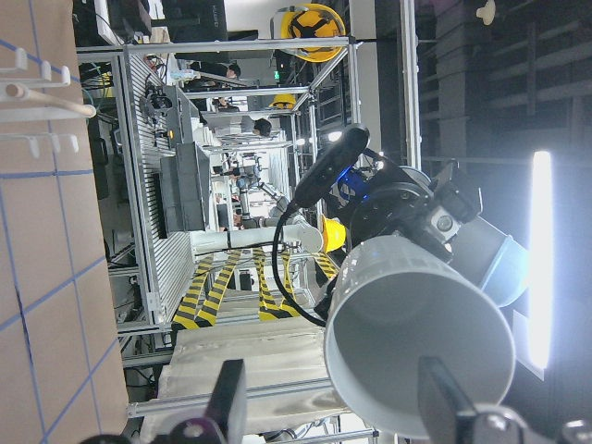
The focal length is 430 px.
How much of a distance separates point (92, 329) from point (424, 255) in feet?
3.477

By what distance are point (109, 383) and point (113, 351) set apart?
0.311 ft

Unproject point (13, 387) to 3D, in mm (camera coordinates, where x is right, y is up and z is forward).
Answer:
(-470, -268, 697)

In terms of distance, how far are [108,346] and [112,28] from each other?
51.58 inches

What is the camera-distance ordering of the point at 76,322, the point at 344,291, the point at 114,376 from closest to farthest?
the point at 344,291, the point at 76,322, the point at 114,376

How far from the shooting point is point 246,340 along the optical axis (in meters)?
2.396

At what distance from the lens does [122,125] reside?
5.693 feet

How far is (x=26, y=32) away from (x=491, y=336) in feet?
3.452

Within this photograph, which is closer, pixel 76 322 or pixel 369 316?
pixel 369 316

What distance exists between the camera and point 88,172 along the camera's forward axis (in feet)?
3.804

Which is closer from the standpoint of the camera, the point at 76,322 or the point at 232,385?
the point at 232,385

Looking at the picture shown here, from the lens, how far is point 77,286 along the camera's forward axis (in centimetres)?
100.3

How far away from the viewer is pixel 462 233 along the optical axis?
471 millimetres

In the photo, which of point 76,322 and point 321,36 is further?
point 321,36

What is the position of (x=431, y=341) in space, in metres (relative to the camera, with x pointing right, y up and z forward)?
(0.076, -0.071, 0.257)

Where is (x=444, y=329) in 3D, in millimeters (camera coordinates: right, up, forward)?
(82, -63, 252)

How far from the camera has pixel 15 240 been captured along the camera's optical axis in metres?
0.759

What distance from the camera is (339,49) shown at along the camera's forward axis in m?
1.874

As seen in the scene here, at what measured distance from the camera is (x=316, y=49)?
6.102ft

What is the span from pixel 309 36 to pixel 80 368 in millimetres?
1536

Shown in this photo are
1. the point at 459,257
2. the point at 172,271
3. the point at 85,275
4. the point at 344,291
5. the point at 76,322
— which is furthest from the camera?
the point at 172,271

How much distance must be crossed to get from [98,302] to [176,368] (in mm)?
1334

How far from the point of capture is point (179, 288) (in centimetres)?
235.3
